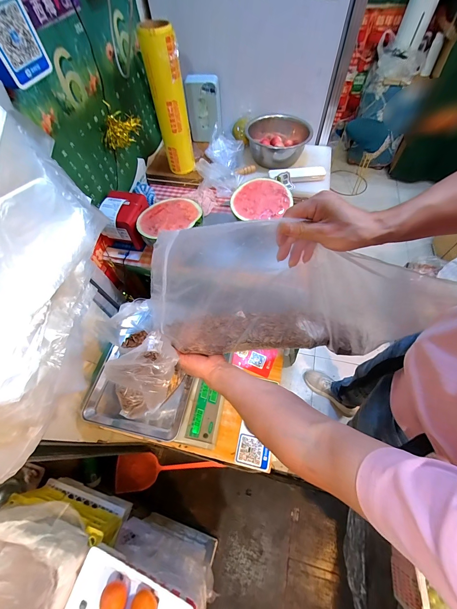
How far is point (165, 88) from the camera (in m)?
0.771
